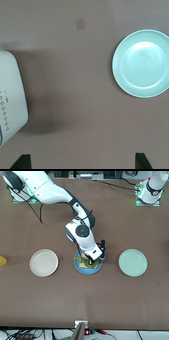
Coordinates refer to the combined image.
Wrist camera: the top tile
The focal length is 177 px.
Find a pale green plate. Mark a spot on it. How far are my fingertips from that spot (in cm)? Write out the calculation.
Where the fingertips would meet: at (84, 157), depth ≈ 16.4 cm
Pale green plate: at (146, 63), depth ≈ 53.2 cm
Forward = object depth − fingertip depth = 53.2 − 16.4 = 36.8 cm
Right of the fingertips ≈ 16.5 cm
Down from the fingertips ≈ -14.6 cm
Total distance = √(forward² + right² + down²) = √(36.8² + 16.5² + (-14.6)²) = 42.9 cm
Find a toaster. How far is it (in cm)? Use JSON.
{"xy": [8, 98], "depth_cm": 44.6}
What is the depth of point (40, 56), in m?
0.538
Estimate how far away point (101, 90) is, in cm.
55.6
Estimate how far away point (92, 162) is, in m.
0.606
